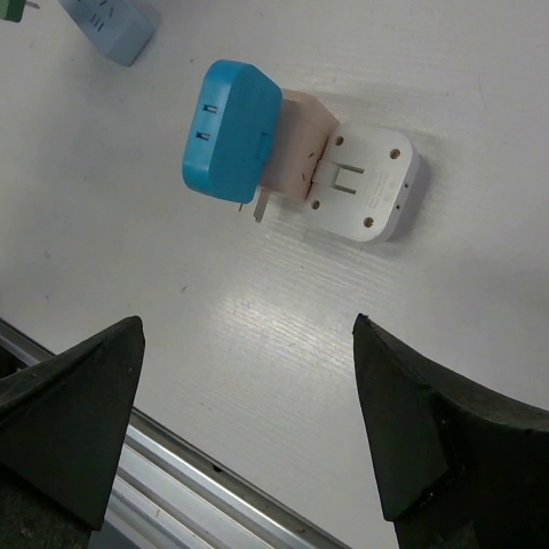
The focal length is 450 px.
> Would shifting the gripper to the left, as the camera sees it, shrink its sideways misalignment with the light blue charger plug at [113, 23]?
yes
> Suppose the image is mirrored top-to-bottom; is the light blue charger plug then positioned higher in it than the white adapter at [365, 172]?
no
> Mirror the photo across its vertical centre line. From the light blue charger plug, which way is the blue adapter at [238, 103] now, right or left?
left
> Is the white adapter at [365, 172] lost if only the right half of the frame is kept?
no
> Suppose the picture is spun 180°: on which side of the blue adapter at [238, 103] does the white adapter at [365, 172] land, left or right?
left
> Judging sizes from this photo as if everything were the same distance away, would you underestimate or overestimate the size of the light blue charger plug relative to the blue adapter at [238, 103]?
underestimate
